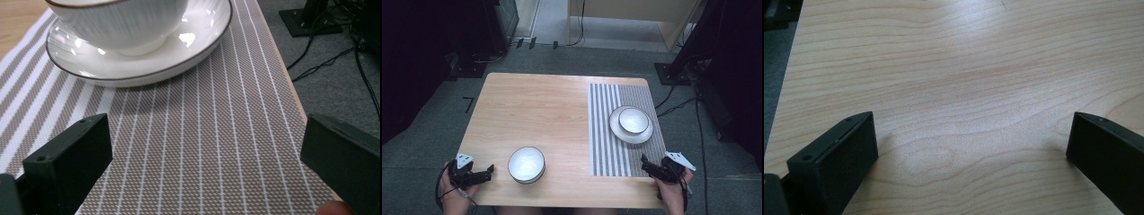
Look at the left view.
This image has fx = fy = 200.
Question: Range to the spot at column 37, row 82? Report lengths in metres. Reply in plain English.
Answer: The spot at column 37, row 82 sits 0.199 metres from the camera.

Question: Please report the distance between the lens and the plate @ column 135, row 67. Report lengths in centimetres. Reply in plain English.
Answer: Along the camera's viewing axis, the plate @ column 135, row 67 is 18.6 centimetres out.

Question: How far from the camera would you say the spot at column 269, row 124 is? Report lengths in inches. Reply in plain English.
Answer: From the viewpoint of this photo, the spot at column 269, row 124 is 5.7 inches away.

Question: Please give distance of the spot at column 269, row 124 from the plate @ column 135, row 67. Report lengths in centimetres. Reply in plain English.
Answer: distance from the spot at column 269, row 124 to the plate @ column 135, row 67 is roughly 12.9 centimetres

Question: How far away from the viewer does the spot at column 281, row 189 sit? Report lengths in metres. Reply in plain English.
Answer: From where the picture was taken, the spot at column 281, row 189 is about 0.118 metres away.

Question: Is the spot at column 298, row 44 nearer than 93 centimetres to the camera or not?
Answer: No.

